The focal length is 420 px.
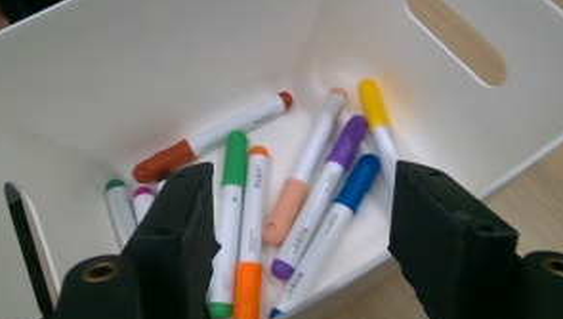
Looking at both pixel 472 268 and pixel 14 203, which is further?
pixel 14 203

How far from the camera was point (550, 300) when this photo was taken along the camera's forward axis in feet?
0.202

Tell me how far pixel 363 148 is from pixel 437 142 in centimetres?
5.2

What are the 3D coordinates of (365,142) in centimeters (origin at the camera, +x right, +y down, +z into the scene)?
(6.3, -1.3, 31.2)

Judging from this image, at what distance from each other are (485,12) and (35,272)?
0.251 meters

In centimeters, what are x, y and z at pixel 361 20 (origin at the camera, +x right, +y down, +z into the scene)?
(5.6, -9.7, 29.1)

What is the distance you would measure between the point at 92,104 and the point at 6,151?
0.058 m

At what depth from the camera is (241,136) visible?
1.002ft

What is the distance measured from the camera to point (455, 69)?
0.251 metres

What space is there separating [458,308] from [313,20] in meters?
0.258

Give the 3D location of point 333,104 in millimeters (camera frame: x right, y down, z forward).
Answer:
(39, -42, 316)

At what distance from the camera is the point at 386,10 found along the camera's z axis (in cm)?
27.4

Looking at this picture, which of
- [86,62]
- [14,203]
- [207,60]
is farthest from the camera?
[207,60]

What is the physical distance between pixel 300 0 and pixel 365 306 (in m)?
0.206

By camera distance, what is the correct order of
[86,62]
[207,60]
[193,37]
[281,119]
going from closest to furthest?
[86,62], [193,37], [207,60], [281,119]

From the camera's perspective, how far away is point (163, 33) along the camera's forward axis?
0.795ft

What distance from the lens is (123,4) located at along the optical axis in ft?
0.706

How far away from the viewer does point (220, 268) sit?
26.6 centimetres

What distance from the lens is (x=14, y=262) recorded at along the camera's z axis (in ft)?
0.553

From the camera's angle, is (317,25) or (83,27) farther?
(317,25)

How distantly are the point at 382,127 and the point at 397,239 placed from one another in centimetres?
21.3

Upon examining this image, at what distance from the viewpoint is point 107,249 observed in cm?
27.3

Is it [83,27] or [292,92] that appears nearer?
[83,27]
